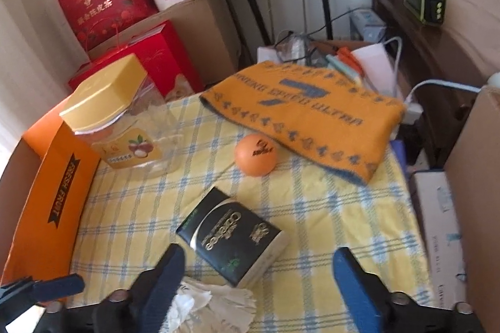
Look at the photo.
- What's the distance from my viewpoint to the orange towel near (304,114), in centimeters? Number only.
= 24.1
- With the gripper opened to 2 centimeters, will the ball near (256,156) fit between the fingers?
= No
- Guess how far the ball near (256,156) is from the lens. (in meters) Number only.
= 0.203
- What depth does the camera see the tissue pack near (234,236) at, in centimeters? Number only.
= 17.3
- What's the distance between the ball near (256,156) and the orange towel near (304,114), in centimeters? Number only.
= 7.9
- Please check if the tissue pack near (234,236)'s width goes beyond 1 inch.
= Yes
